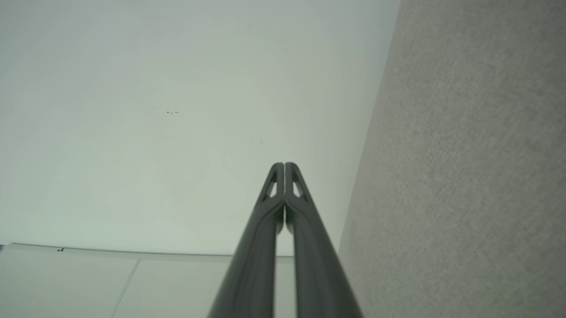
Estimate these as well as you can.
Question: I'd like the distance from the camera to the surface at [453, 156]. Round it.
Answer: The camera is 17 centimeters from the surface at [453, 156].

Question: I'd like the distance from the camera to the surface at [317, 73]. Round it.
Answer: The camera is 45 centimeters from the surface at [317, 73].

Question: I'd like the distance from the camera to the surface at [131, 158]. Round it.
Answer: The camera is 55 centimeters from the surface at [131, 158].

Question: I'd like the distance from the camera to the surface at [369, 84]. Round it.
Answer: The camera is 47 centimeters from the surface at [369, 84].

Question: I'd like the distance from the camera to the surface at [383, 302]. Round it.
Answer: The camera is 29 centimeters from the surface at [383, 302].

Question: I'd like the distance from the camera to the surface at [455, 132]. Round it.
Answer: The camera is 17 centimeters from the surface at [455, 132].

